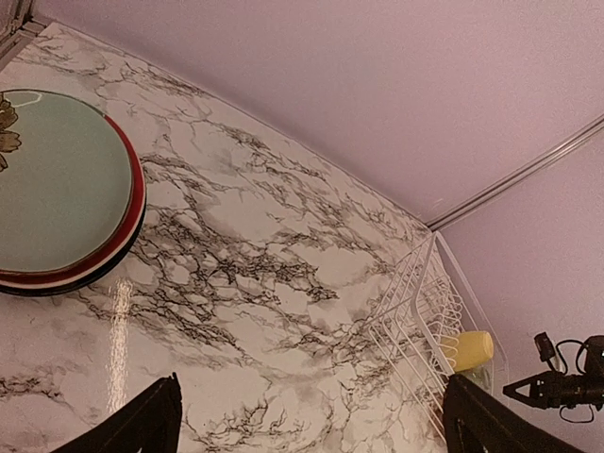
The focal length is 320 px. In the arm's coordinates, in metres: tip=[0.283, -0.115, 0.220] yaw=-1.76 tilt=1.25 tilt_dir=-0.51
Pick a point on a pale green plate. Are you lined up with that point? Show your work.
Pale green plate: at (66, 178)
Going straight down, the gripper lands at: (137, 414)
Offset right in the picture ≈ -0.134 m
Offset up in the picture ≈ 0.167 m
Picture right, in the arm's axes = (cos(yaw), sin(yaw)) = (cos(-1.76), sin(-1.76)) = (-0.188, -0.982)
Picture up, in the arm's axes = (-sin(yaw), cos(yaw)) = (0.982, -0.188)
Move = offset right * picture right + offset up * picture up = -0.134 * (-0.188, -0.982) + 0.167 * (0.982, -0.188) = (0.189, 0.100) m
Goal = tip + move = (0.283, -0.115) + (0.189, 0.100) = (0.472, -0.015) m
Distance to move = sqrt(0.189^2 + 0.100^2) = 0.214 m
Lined up (within 0.02 m)? 0.214 >= 0.02, so no
